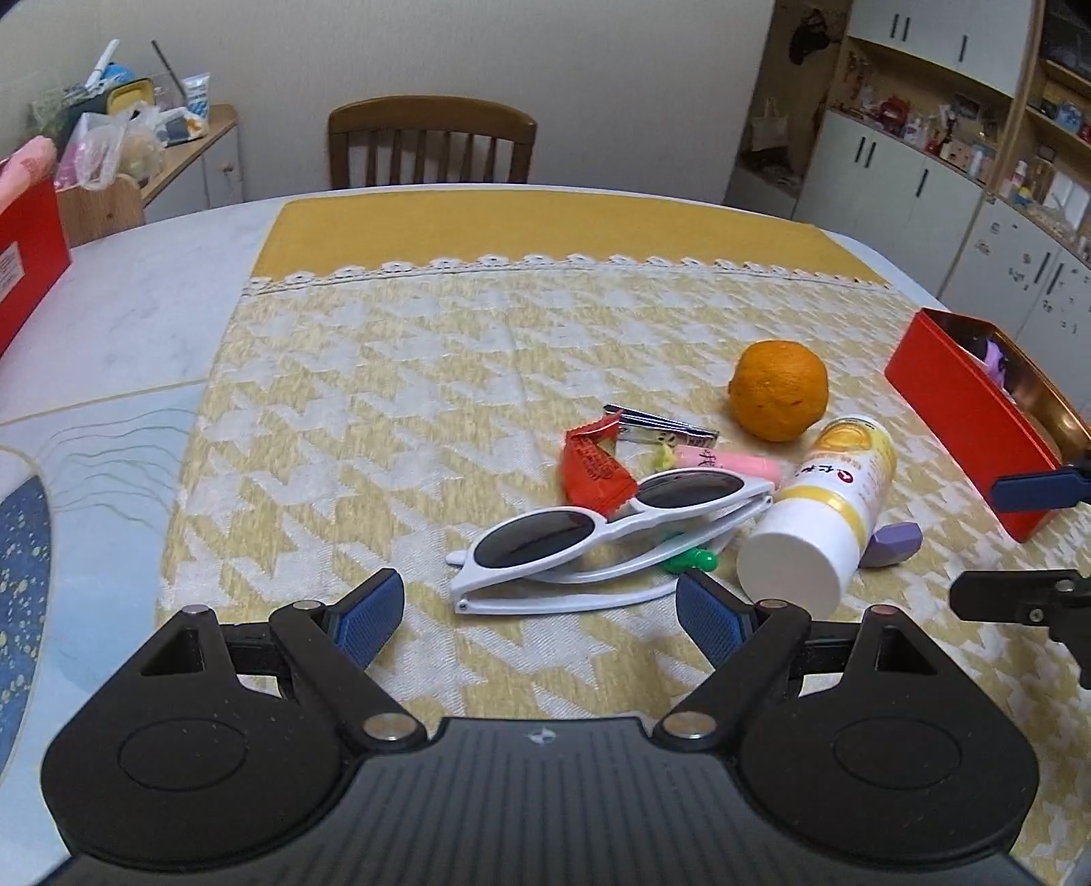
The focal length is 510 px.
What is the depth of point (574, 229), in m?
0.422
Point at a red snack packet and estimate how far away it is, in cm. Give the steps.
Position in the image: (596, 481)
Edges: (561, 478), (619, 463)
Apparent span = √((619 − 561)² + (478 − 463)²) = 60 px
True span ≈ 2.5 cm
Distance = focal length × true span ÷ apparent span = 510 × 2.5 ÷ 60 = 21.2 cm
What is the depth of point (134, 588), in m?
0.152
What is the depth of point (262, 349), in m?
0.258
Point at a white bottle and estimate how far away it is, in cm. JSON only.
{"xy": [804, 552], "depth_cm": 15.7}
